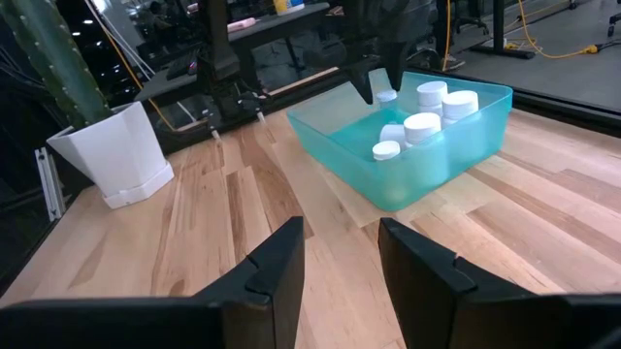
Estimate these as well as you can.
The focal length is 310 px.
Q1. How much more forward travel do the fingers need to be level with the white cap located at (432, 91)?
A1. About 288 mm along the axis.

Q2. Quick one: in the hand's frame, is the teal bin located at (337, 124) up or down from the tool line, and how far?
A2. Move 52 mm down.

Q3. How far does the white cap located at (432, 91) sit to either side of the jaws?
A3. Close to 126 mm to the right.

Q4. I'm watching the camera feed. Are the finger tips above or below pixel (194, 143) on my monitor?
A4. The finger tips appear below pixel (194, 143) in the picture.

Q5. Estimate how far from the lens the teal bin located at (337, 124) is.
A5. 539 mm, roughly.

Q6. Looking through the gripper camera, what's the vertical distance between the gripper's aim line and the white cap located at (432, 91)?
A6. Jog 18 mm up.

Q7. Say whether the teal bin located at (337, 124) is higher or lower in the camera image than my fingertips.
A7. In the camera image, the teal bin located at (337, 124) appears higher than the fingertips.

